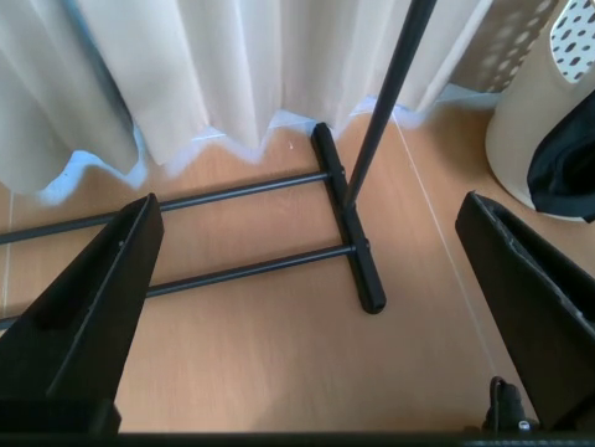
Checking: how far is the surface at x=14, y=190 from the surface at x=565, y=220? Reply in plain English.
I get 1.080m.
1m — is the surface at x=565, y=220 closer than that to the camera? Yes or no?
Yes
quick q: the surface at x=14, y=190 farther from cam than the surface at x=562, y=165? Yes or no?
Yes
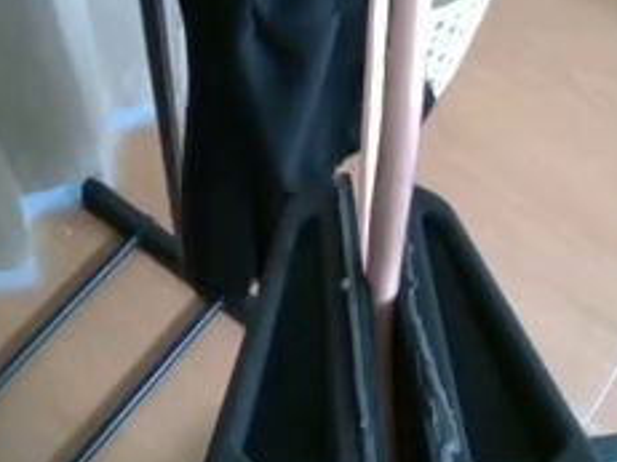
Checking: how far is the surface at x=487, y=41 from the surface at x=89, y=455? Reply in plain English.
I get 0.959m.
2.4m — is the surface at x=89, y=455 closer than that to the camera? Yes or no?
Yes
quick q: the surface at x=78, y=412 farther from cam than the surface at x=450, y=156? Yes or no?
No
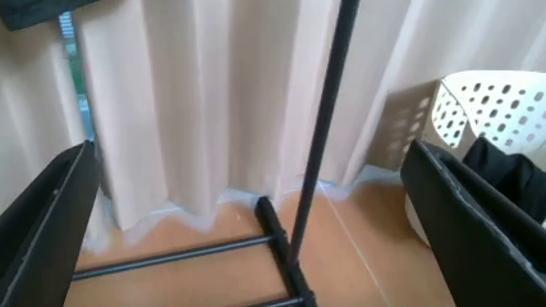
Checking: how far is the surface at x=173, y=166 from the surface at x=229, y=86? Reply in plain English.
I get 0.217m.
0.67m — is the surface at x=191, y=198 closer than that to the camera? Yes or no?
No
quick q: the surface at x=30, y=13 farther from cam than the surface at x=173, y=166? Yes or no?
No
